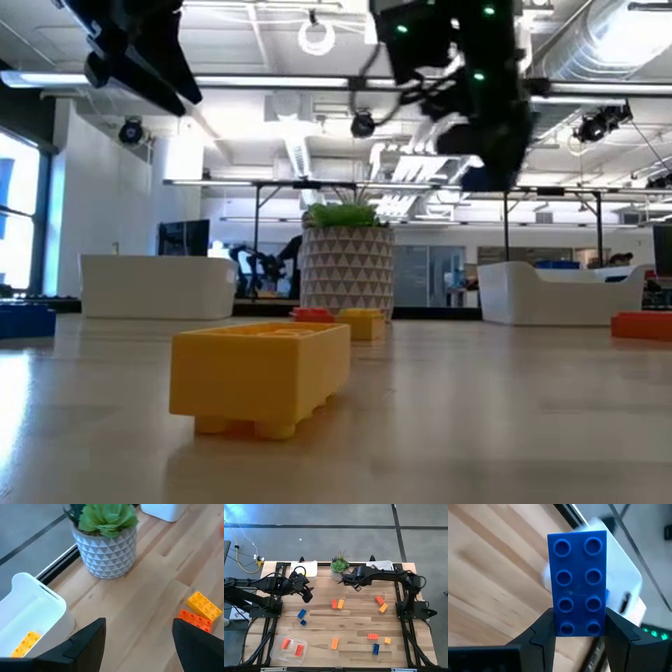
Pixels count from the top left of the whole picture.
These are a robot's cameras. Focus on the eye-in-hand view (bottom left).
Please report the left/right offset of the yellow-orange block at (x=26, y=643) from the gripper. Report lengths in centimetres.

19.6 centimetres left

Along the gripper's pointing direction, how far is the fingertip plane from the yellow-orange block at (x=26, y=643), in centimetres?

15.9 centimetres

